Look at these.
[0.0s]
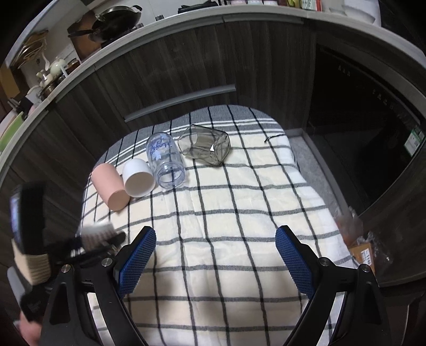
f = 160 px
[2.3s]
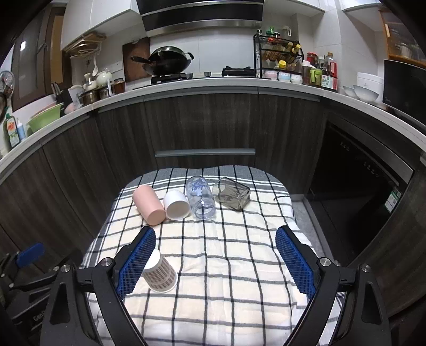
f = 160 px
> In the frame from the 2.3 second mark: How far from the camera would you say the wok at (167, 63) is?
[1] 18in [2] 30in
2
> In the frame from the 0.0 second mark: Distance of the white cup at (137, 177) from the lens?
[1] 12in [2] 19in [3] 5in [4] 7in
1
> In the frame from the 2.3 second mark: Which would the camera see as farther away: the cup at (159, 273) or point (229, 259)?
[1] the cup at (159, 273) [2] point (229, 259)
2
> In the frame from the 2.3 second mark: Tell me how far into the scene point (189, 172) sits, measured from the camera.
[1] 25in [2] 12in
1
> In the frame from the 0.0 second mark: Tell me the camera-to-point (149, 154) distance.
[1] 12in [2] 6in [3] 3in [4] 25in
1
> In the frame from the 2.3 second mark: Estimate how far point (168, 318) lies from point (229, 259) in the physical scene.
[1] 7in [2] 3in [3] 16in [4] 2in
1
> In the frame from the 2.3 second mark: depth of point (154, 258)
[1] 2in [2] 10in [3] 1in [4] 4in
2
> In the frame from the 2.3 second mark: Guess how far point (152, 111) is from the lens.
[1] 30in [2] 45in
1
